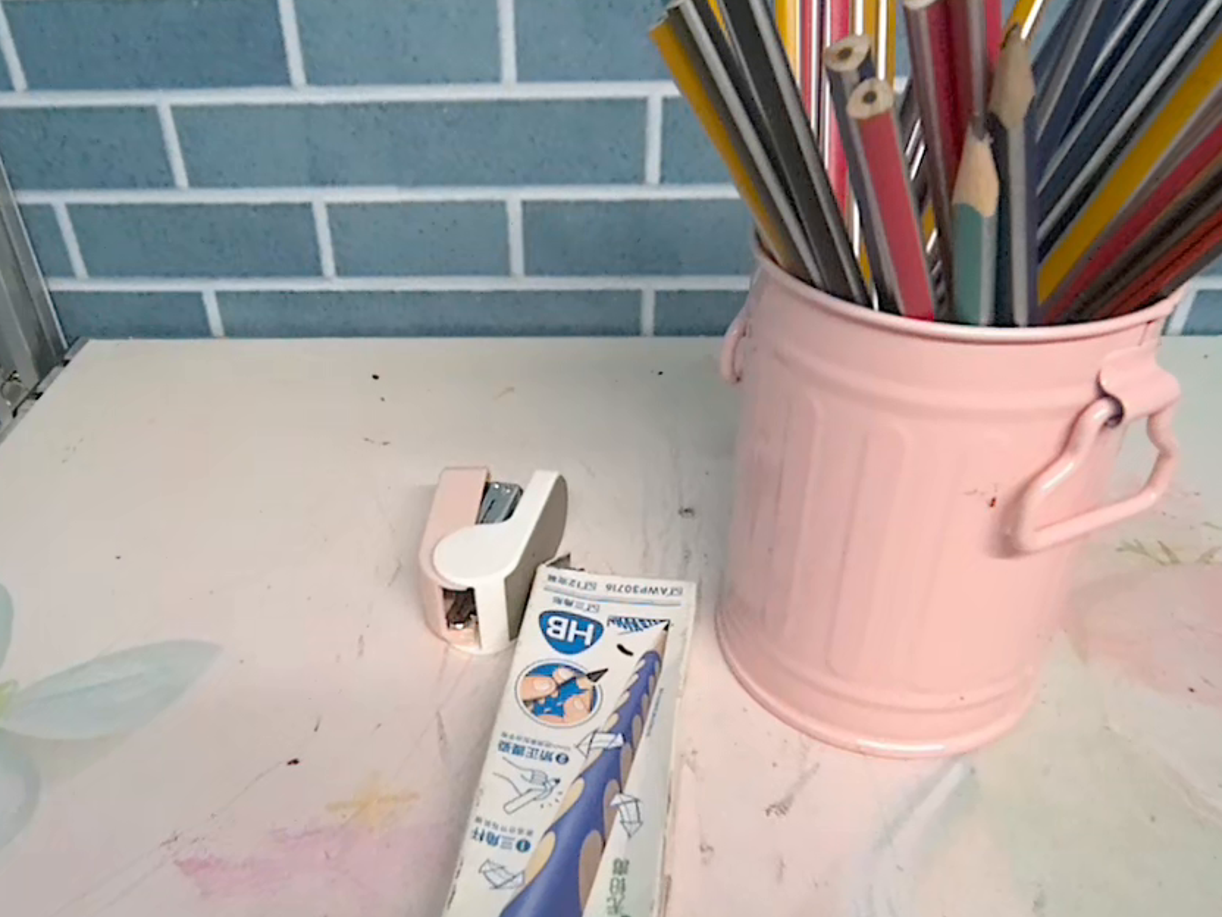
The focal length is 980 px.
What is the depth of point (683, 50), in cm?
18.9
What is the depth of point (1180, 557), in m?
0.314
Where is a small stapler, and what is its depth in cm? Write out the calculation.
Location: (491, 535)
Edge pixels: (475, 653), (500, 481)
Size in the image = sqrt((500 - 475)^2 + (653 - 481)^2) = 174 px
Real size: about 5.1 cm
Distance = focal length * real size / size in the image = 980 * 5.1 / 174 = 28.7 cm
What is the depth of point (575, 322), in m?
0.445
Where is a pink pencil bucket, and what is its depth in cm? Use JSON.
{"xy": [931, 444], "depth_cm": 20.2}
